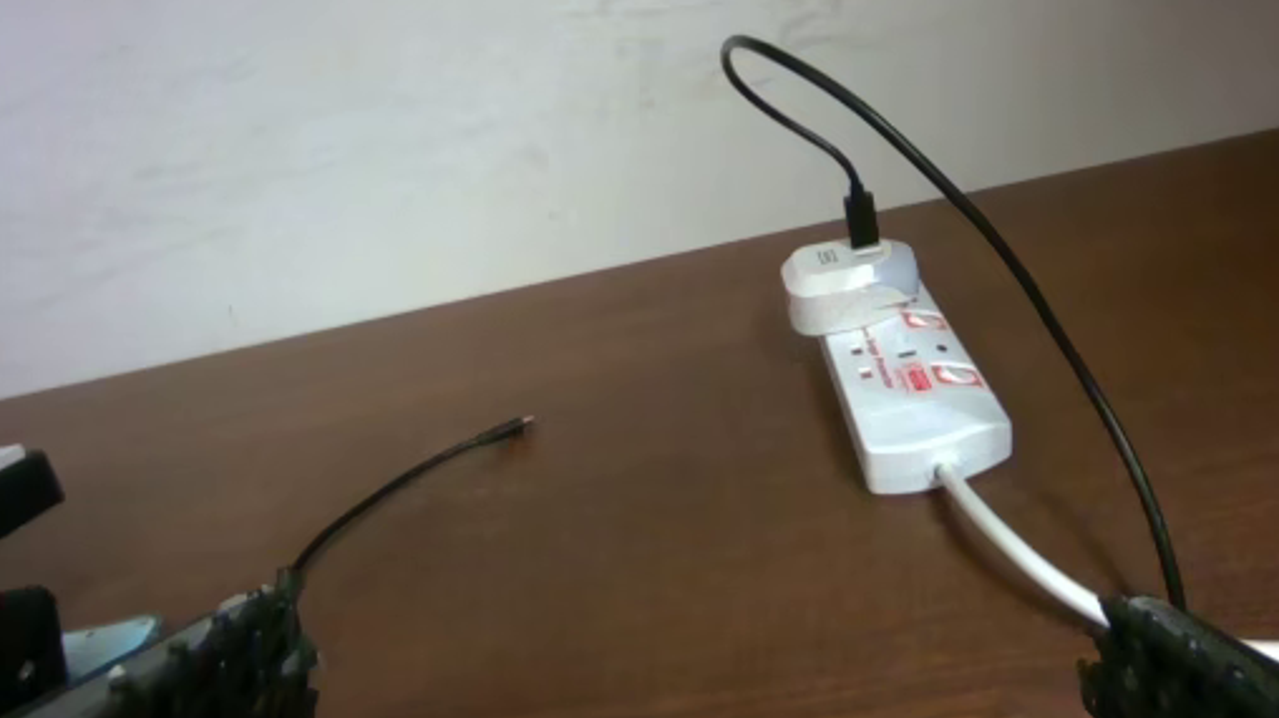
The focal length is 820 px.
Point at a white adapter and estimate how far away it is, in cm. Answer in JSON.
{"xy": [852, 285], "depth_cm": 41.7}
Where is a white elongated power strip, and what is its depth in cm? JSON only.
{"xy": [925, 414], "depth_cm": 35.4}
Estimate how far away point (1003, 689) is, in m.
0.26
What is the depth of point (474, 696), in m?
0.30
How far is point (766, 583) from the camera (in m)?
0.32
